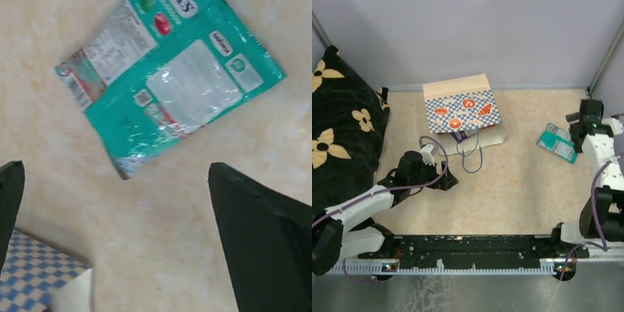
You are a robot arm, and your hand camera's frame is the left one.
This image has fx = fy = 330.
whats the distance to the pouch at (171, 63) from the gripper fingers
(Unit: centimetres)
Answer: About 14.3 cm.
